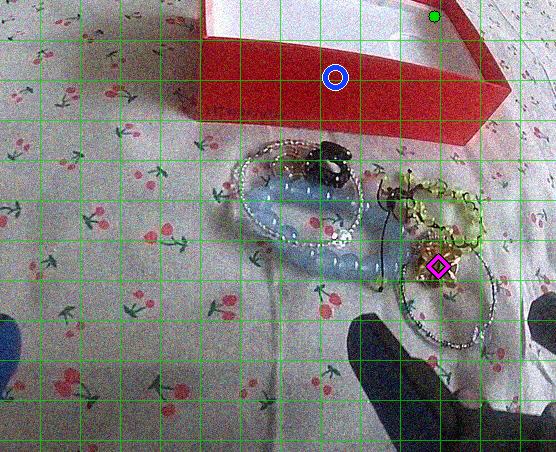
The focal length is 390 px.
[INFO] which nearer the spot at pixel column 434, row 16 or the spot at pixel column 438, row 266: the spot at pixel column 438, row 266
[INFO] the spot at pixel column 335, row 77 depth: 17.3 cm
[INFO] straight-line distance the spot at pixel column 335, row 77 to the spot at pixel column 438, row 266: 10.4 cm
